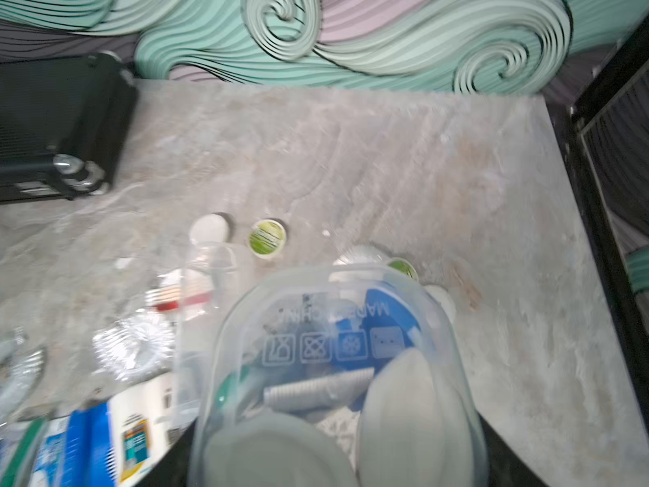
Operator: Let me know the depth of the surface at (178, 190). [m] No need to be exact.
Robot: I'd estimate 0.38 m.
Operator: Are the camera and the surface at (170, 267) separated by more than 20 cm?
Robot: Yes
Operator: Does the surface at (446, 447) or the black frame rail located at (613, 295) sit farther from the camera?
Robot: I think the black frame rail located at (613, 295).
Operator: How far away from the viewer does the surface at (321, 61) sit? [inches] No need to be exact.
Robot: It's about 17 in away.
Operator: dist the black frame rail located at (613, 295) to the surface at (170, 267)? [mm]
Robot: 522 mm
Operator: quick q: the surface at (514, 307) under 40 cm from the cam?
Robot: Yes
